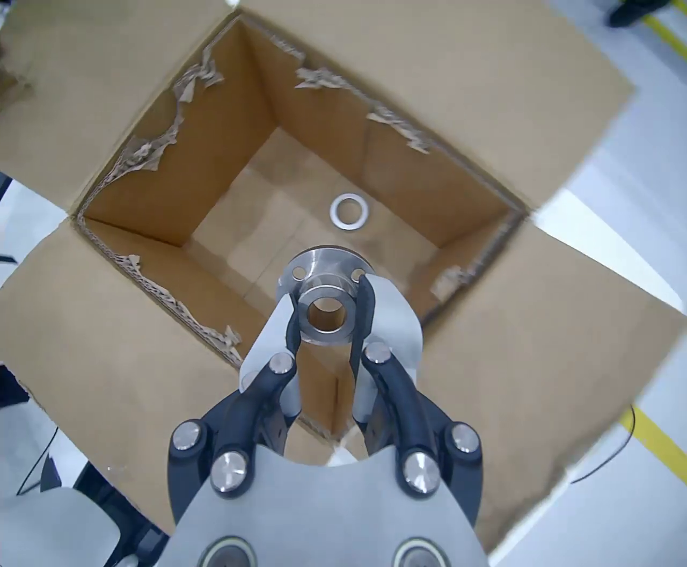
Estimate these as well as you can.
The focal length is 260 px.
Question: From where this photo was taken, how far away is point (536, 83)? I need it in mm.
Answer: 179 mm

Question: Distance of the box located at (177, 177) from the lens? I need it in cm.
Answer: 28.5 cm

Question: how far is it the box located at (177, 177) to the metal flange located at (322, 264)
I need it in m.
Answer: 0.254 m

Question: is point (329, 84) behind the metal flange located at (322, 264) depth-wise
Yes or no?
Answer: Yes

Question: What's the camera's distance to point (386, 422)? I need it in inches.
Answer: 2.9 in

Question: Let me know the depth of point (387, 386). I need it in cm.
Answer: 7.8 cm

